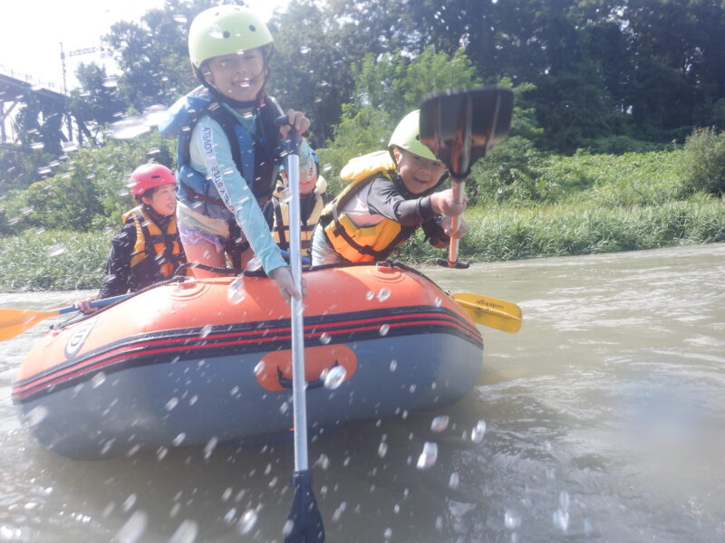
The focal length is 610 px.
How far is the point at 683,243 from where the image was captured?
10.0 metres

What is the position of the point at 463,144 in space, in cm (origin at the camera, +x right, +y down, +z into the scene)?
(32, -41, 195)

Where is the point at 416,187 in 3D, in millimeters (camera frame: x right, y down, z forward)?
(223, -347, 2529)

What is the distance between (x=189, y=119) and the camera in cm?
231

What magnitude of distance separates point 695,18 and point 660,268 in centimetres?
3044

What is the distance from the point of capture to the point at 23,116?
22.1 m

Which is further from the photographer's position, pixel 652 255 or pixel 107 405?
pixel 652 255

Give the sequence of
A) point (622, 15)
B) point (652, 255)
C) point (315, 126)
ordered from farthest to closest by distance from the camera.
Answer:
1. point (622, 15)
2. point (315, 126)
3. point (652, 255)

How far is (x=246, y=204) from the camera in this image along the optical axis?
6.90 ft

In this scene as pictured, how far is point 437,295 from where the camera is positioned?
235 cm

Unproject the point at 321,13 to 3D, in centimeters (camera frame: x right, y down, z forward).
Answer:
(-189, -1183, 2795)

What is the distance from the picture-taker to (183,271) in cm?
248

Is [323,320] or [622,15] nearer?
[323,320]

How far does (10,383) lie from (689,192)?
15199mm

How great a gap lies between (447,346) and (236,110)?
4.02ft

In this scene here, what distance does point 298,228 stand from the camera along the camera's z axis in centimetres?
210

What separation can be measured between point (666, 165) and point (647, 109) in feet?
44.4

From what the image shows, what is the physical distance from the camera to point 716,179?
48.0 feet

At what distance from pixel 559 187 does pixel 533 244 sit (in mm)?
7489

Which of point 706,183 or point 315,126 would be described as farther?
point 315,126

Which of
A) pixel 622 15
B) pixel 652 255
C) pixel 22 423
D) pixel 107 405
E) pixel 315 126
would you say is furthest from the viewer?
pixel 622 15

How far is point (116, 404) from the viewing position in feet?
6.64

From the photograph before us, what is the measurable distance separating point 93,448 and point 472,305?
1816 mm
